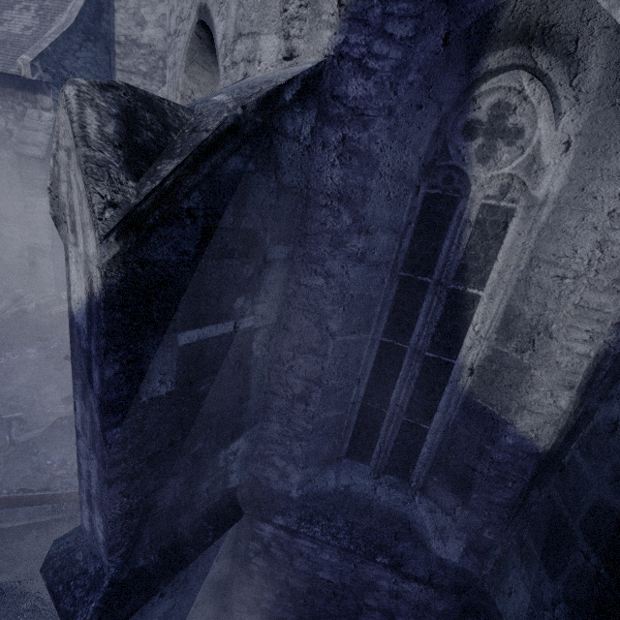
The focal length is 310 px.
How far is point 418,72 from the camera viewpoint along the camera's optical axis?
1.81 meters

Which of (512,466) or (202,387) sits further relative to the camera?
(512,466)

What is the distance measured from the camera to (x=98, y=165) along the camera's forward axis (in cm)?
126

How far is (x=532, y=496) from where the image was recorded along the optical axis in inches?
92.9

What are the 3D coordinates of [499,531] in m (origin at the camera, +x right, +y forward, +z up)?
(1.56, 2.55, -1.82)

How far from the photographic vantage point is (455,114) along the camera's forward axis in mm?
2070

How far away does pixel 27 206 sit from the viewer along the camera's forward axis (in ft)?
30.6

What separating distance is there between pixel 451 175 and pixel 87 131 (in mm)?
2110

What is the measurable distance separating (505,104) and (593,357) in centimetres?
173

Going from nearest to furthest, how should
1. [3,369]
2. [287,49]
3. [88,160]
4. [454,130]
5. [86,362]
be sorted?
[88,160] < [86,362] < [287,49] < [454,130] < [3,369]

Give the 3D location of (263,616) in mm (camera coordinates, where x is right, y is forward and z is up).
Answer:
(-497, 3350, -3313)

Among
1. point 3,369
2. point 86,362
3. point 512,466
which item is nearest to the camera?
point 86,362

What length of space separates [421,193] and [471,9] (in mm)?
964

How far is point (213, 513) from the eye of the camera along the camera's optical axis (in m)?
2.70

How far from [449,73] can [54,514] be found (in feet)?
22.1

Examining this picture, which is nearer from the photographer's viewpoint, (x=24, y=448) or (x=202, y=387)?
(x=202, y=387)

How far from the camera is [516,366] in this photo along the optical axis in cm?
220

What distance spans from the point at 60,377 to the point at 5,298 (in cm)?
463

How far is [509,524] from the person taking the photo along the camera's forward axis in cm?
251

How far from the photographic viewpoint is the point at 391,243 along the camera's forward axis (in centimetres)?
229

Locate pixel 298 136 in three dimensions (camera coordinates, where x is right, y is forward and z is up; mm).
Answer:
(-69, 1907, 1070)

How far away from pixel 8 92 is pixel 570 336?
1533 cm

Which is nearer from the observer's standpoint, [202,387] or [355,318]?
[202,387]
